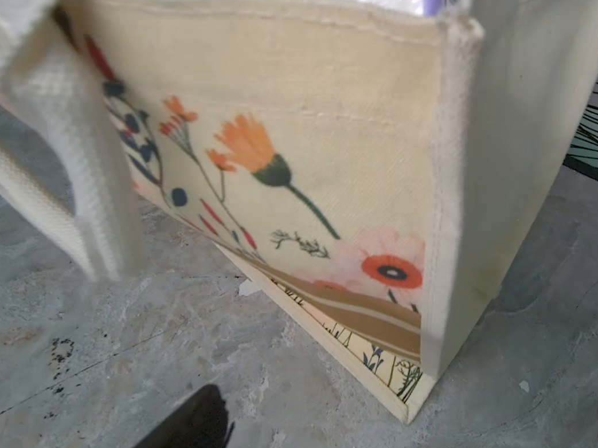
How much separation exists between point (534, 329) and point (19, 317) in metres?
0.429

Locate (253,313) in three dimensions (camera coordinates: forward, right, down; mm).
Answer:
(363, -33, 70)

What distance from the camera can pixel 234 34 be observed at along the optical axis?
85 millimetres

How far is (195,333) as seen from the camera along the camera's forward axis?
361 millimetres

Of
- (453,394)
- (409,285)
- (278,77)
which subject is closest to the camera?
(278,77)

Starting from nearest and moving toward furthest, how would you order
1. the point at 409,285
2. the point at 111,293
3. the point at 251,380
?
the point at 409,285, the point at 251,380, the point at 111,293

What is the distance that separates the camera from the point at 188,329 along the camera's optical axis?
364 mm

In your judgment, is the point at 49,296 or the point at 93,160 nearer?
the point at 93,160

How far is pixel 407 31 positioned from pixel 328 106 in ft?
0.087

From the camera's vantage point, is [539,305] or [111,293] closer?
[539,305]

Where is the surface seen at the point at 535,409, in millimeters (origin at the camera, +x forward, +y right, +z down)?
(280, 186, 139)

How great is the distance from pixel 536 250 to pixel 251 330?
0.279 meters

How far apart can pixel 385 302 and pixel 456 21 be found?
12.2cm

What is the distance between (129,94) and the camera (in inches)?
4.62

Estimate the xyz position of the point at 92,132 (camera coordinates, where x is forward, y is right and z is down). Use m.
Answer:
(0.112, -0.048, -0.022)

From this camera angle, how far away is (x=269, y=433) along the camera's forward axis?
12.30 inches

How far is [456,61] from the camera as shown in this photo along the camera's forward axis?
66mm

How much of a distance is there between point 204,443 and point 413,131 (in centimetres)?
8.2

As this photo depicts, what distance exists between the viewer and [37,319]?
0.388 metres

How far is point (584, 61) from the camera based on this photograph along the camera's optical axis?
13.0cm

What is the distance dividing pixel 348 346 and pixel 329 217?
0.758 feet

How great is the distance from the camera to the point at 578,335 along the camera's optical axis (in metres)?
0.301
